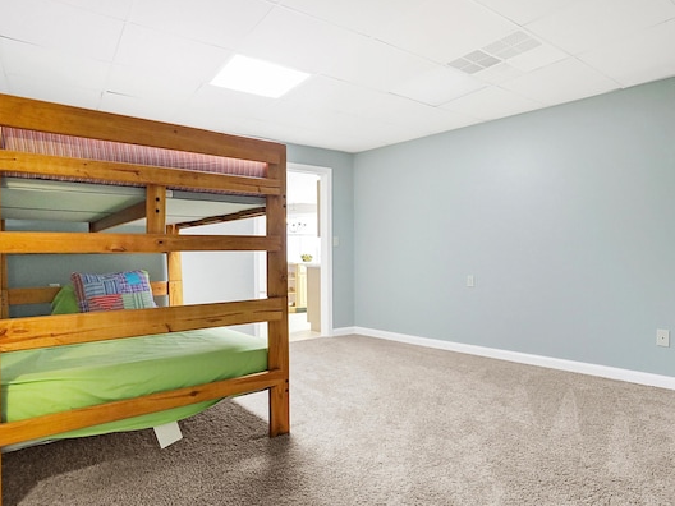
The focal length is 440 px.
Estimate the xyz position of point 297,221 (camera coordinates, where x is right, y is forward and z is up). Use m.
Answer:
(-0.99, 11.03, 0.78)

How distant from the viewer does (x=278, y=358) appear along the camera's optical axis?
2241 millimetres

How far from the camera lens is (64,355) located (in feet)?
6.91

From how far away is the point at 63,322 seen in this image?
1.67 metres

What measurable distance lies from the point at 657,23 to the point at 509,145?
1683 mm

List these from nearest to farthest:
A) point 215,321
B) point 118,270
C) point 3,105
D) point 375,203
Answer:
point 3,105
point 215,321
point 118,270
point 375,203

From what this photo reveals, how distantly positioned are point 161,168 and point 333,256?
11.5ft

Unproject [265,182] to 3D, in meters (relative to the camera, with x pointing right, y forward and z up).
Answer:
(-0.35, 2.19, 0.35)

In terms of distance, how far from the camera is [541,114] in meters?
3.75

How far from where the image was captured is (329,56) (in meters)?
2.80

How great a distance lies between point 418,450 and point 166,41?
2.62 meters

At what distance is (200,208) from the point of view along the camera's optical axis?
2.62 meters

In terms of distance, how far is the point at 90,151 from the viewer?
180 centimetres

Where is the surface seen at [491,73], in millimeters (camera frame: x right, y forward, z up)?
(1086, 3031, 1264)

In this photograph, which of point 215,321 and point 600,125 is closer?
point 215,321

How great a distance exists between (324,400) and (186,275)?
264 cm

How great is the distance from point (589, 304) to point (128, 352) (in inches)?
129

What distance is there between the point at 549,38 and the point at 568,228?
1.63 metres

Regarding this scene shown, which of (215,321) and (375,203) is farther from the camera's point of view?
(375,203)

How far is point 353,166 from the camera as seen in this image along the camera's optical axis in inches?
218

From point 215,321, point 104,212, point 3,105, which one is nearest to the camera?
point 3,105

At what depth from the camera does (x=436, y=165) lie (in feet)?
15.1

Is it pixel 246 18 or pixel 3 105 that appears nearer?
pixel 3 105
